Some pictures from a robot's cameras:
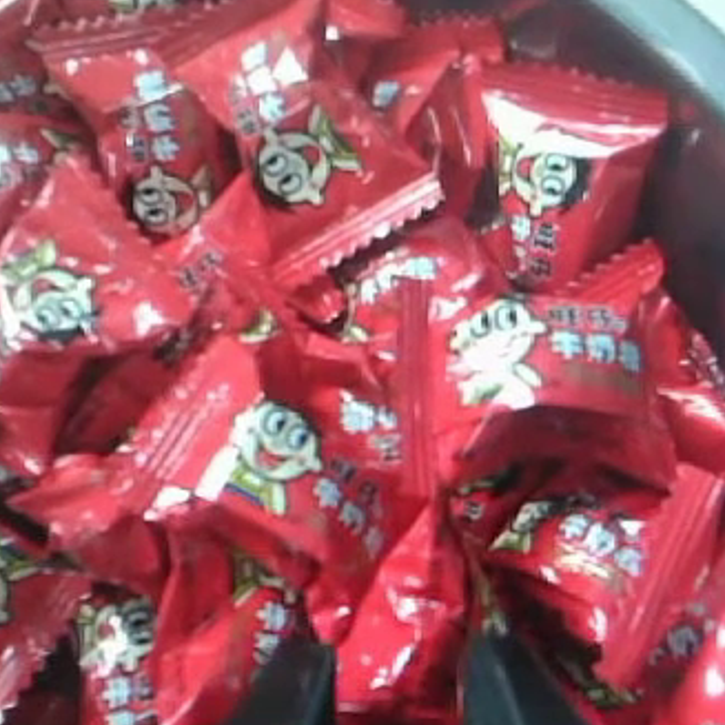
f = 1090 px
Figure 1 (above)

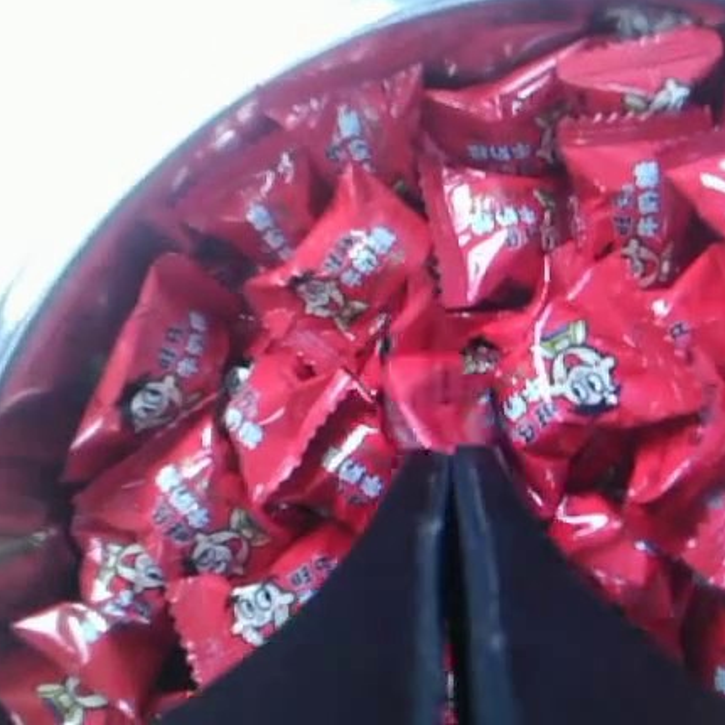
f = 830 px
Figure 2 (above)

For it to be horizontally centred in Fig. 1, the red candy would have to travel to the left.
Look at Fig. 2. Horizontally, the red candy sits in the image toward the right.
